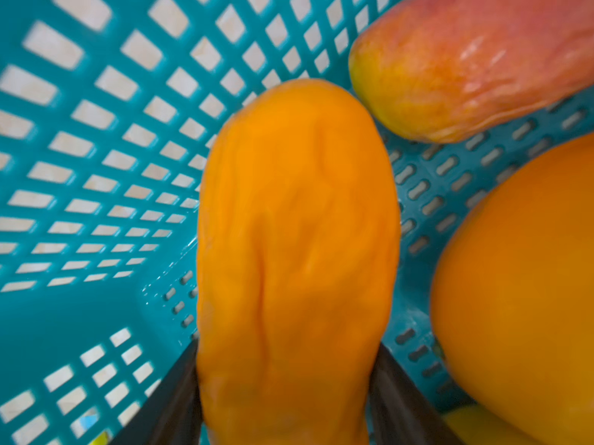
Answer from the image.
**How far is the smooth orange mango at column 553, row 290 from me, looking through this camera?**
2.6 inches

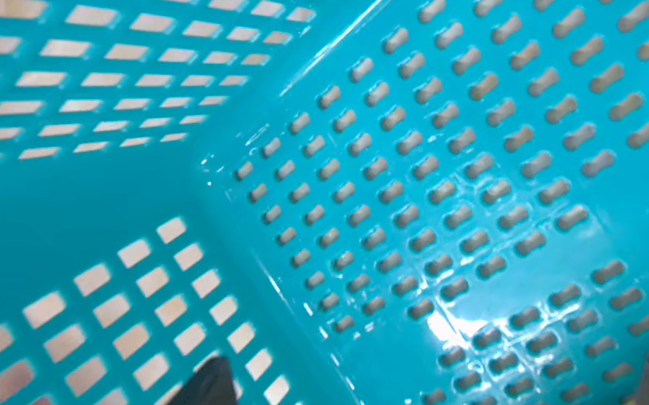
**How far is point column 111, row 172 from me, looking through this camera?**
7.5 inches

